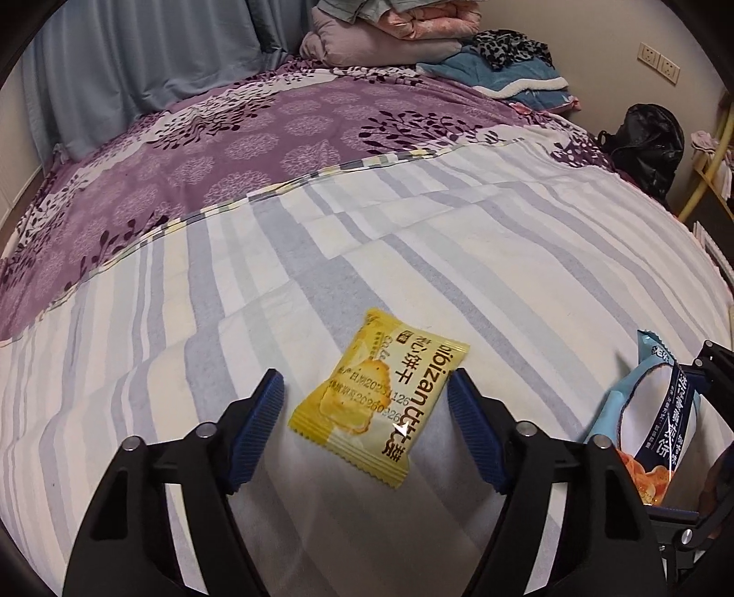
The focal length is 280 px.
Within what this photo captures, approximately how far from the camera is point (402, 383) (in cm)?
11.0

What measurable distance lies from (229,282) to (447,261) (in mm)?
169

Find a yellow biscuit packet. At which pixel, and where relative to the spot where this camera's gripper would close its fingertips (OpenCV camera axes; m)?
(376, 404), offset (0.005, 0.006, -0.023)

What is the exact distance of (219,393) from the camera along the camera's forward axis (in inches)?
5.00

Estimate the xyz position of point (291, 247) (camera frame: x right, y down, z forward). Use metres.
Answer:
(-0.063, -0.046, 0.237)

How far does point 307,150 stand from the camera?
384mm

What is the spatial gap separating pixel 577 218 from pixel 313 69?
0.94 meters

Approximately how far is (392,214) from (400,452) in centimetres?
20.9

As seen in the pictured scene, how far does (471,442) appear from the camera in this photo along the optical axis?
0.08 m

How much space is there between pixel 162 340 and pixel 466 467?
0.737ft

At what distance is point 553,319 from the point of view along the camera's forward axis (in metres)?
0.14

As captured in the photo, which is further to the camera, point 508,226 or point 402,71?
point 402,71

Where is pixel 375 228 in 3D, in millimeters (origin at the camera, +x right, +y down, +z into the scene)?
(10, -64, 241)

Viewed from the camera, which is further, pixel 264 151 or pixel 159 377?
pixel 264 151

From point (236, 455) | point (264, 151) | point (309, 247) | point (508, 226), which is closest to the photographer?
point (236, 455)

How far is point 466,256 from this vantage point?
176 millimetres

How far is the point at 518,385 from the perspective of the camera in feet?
0.39

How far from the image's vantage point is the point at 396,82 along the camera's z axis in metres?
0.64
